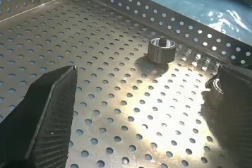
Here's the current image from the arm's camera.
Query: What's the distance to the roller at pixel (161, 49) from the camera position? Report lengths in centimeters.
Result: 34.4
Query: narrower than 9 cm, the roller at pixel (161, 49)? Yes or no?
Result: Yes
